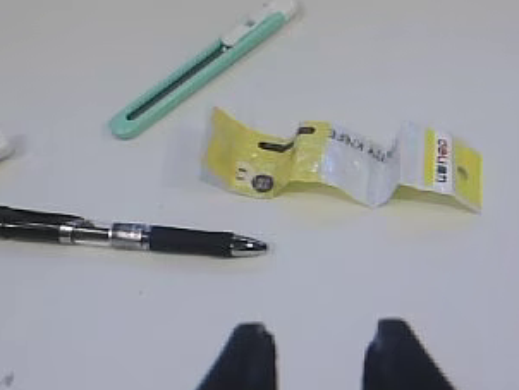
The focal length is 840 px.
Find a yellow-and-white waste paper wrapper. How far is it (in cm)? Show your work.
Position in the image: (255, 164)
Endpoints: (207, 150), (479, 172)
Span in the image = √((479 - 207)² + (172 - 150)²) = 273 px
Physical span ≈ 13.1 cm
Depth = focal length · physical span / span in the image = 840 · 13.1 / 273 = 40.3 cm
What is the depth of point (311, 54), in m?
0.46
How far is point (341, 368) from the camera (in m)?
0.35
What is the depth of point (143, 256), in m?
0.39
